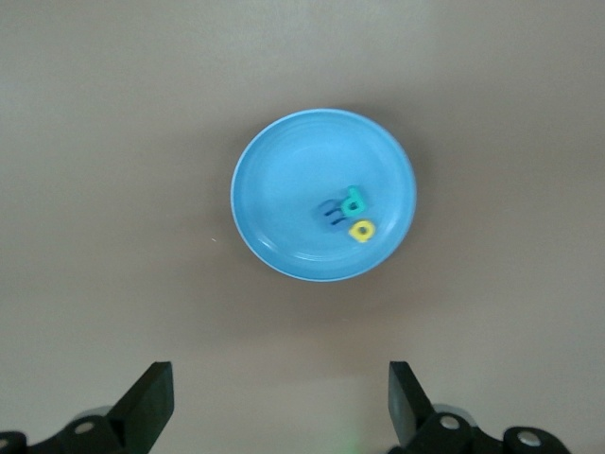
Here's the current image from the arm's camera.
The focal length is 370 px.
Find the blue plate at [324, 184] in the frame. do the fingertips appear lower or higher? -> lower
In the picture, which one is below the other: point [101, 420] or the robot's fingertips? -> point [101, 420]
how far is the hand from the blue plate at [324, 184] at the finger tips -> 26.8 centimetres
